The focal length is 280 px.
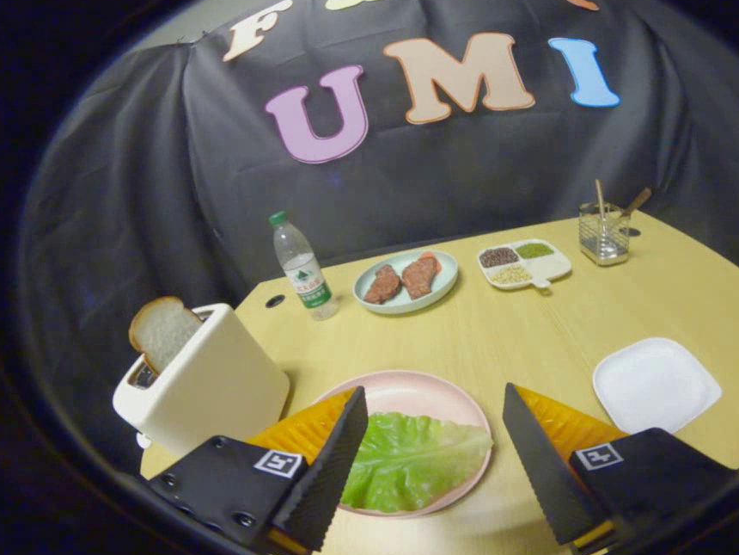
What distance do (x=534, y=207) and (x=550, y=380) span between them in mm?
624

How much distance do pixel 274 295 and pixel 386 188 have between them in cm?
45.8

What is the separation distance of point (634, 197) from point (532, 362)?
743mm

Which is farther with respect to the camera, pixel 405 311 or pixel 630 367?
pixel 405 311

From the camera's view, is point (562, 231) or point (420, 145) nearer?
point (562, 231)

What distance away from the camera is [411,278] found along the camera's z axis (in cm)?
53.6

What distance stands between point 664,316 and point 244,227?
3.659 feet

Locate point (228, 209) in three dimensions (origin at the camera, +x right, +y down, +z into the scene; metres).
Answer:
(-0.512, -0.264, 0.879)

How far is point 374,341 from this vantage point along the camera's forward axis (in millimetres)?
430

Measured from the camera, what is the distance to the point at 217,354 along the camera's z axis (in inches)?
10.90

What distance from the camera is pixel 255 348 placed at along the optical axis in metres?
0.342

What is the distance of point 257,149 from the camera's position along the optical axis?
2.511 feet

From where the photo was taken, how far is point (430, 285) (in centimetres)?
50.9

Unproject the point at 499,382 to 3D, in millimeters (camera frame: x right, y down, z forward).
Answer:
(141, 138, 273)

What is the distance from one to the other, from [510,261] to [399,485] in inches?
18.13

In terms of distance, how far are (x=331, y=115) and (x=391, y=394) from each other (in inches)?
30.96

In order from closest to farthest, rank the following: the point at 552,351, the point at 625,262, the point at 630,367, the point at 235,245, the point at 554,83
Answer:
the point at 630,367 → the point at 552,351 → the point at 625,262 → the point at 554,83 → the point at 235,245

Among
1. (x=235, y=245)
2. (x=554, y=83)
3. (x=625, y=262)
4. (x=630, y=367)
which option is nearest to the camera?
(x=630, y=367)

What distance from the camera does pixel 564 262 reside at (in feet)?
1.362

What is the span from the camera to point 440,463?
18.2 cm

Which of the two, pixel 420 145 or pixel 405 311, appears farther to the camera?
pixel 420 145

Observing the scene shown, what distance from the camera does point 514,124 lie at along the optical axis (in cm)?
57.1

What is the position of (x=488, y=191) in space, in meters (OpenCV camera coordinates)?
(0.315, -0.276, 0.690)
